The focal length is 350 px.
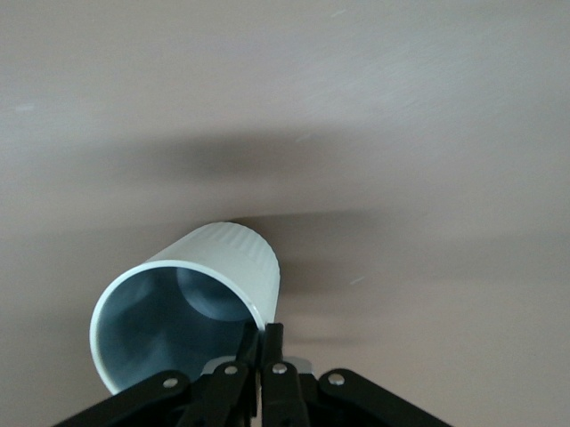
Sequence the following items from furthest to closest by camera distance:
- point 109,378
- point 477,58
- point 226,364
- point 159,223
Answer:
point 159,223
point 477,58
point 109,378
point 226,364

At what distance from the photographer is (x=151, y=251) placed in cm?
26.0

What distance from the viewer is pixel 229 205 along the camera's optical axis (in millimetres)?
245

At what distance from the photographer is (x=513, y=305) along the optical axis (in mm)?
250

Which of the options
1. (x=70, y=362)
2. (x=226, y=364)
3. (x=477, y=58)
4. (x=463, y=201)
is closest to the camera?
(x=226, y=364)

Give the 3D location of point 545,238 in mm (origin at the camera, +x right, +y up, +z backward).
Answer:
(178, -17, -235)

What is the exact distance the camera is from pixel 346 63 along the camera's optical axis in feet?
0.702

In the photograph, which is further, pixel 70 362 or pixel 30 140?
pixel 70 362

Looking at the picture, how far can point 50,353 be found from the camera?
0.293 metres

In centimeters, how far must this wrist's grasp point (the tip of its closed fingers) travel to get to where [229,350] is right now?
6.3

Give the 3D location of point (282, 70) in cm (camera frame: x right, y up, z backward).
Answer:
(-0.3, 9.1, -21.8)

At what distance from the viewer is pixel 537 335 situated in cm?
25.6

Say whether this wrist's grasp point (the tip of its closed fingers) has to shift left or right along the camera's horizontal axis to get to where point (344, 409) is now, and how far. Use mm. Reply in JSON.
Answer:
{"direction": "right", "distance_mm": 28}

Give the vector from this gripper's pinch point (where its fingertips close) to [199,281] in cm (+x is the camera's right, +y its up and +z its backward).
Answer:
(-5.1, 1.3, -7.9)

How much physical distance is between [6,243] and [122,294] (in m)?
0.168

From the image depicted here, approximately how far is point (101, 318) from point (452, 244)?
22.0 centimetres

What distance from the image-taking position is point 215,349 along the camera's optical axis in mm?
215

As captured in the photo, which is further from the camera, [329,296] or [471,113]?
[329,296]

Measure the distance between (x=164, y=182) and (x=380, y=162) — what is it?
151mm

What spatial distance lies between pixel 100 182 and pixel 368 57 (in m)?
0.203

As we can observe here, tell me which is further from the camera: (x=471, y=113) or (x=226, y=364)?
(x=471, y=113)

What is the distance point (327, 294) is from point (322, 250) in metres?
0.035

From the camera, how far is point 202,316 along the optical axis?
9.43 inches

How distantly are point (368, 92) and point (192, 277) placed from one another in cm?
17.1

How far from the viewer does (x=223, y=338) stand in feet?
0.744

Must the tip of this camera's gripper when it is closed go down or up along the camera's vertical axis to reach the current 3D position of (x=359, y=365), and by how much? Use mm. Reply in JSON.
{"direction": "down", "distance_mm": 60}

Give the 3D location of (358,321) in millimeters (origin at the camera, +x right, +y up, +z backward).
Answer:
(54, -82, -263)
